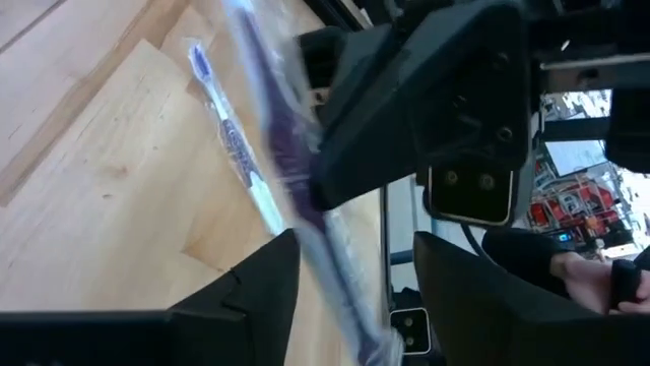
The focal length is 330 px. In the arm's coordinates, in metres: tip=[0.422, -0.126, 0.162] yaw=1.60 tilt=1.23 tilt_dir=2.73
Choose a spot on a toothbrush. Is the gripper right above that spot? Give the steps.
Toothbrush: at (306, 215)
Where the gripper would land: (146, 324)
Error right in the picture: about -0.029 m (measured parallel to the ground, though from here the point appears right of the landing spot)
Error up in the picture: about -0.004 m
Picture right, in the arm's axes = (cos(yaw), sin(yaw)) = (cos(1.60), sin(1.60)) = (-0.029, 1.000)
Picture up, in the arm's axes = (-sin(yaw), cos(yaw)) = (-1.000, -0.029)
Move = error right * picture right + error up * picture up = -0.029 * (-0.029, 1.000) + (-0.004) * (-1.000, -0.029) = (0.005, -0.029) m
Goal = tip + move = (0.422, -0.126) + (0.005, -0.029) = (0.427, -0.155) m
Distance to move = sqrt(0.005^2 + (-0.029)^2) = 0.029 m
Lined up (within 0.02 m)? 0.029 >= 0.02, so no
